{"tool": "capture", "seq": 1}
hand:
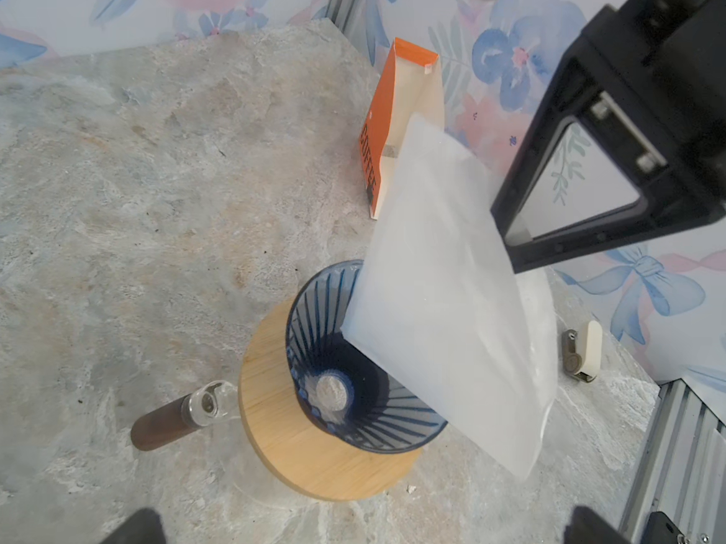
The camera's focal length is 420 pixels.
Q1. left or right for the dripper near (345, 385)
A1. left

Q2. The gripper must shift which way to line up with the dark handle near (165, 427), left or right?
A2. left

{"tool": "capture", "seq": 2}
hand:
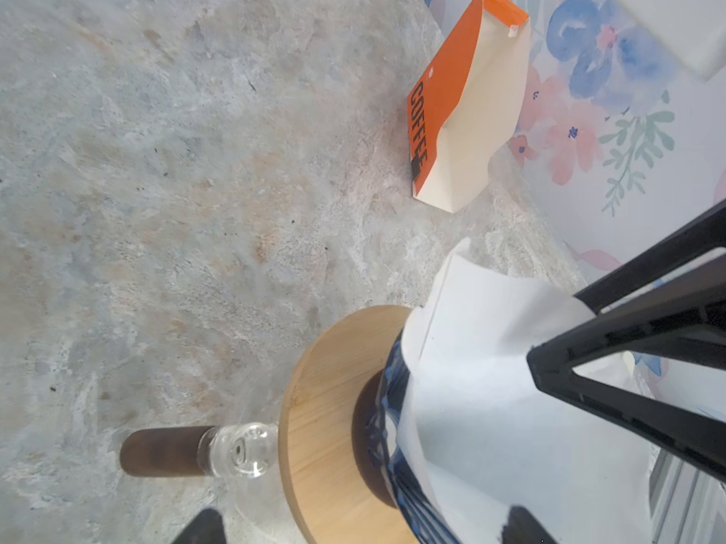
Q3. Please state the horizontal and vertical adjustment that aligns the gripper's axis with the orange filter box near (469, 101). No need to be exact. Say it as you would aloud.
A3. nine centimetres right; six centimetres up

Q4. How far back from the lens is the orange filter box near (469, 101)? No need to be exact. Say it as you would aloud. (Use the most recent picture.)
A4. thirty-six centimetres

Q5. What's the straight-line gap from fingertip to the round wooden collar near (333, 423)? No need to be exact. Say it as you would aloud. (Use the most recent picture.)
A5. nine centimetres

